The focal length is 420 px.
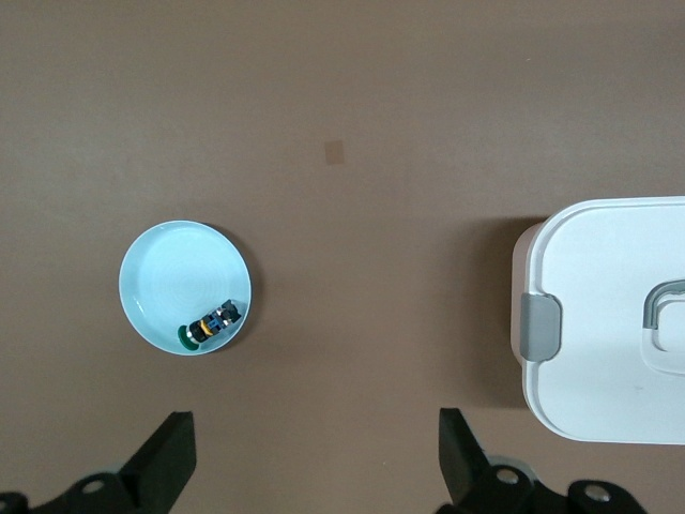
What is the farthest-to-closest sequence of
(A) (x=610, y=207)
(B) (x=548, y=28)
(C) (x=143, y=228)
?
(C) (x=143, y=228) → (B) (x=548, y=28) → (A) (x=610, y=207)

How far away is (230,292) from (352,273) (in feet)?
0.555

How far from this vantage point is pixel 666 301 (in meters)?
0.376

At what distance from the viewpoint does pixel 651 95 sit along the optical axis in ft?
1.636

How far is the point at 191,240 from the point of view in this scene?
0.564 meters

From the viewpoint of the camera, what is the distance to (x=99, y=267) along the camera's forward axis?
58.1cm

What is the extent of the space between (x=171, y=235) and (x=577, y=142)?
540 millimetres

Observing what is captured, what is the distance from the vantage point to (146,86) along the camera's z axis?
0.546m

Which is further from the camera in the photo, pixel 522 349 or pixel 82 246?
pixel 82 246

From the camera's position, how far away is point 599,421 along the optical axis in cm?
39.3

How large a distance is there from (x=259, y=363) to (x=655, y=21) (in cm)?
65.3

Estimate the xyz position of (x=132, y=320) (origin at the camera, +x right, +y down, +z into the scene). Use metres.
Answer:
(-0.296, 0.082, 0.571)

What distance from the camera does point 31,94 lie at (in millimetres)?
560

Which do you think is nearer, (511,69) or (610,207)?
(610,207)

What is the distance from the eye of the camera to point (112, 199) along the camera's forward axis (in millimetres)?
568

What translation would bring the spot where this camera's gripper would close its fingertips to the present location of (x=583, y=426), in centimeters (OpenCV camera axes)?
(23.9, 9.6, 23.1)

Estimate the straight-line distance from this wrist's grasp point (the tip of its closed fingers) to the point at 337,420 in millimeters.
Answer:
443

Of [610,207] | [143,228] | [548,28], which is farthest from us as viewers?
[143,228]

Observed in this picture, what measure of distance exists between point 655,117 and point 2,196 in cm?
86.9

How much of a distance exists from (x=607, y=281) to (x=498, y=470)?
33.8 cm

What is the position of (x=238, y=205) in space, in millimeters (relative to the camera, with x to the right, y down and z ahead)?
(-144, -76, 555)

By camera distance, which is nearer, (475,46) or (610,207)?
(610,207)

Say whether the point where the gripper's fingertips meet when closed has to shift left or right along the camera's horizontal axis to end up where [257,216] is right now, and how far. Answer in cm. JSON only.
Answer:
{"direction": "left", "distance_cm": 10.8}

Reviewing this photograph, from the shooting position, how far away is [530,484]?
0.101m

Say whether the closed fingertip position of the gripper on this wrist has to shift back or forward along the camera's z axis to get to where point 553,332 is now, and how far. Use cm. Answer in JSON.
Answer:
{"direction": "forward", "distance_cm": 22.2}

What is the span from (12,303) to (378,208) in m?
0.547

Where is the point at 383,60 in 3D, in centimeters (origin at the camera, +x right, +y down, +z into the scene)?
(4.8, -25.3, 51.9)
